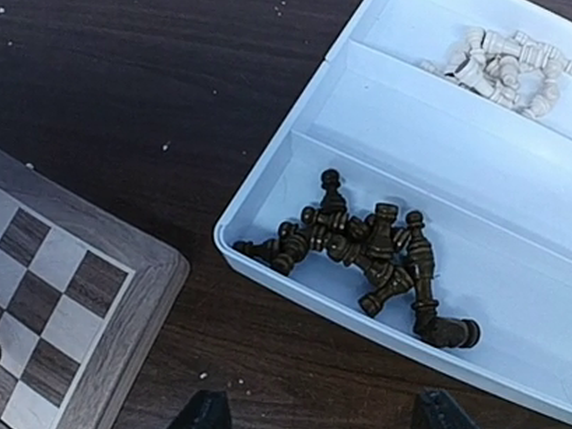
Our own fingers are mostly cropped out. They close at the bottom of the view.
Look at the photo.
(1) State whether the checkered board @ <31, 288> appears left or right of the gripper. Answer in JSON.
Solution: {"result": "left"}
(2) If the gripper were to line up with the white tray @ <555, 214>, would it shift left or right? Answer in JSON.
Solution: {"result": "right"}
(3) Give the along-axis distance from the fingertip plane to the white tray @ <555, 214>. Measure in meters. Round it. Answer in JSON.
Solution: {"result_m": 0.19}
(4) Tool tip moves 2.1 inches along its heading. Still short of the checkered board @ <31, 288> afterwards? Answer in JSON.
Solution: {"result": true}
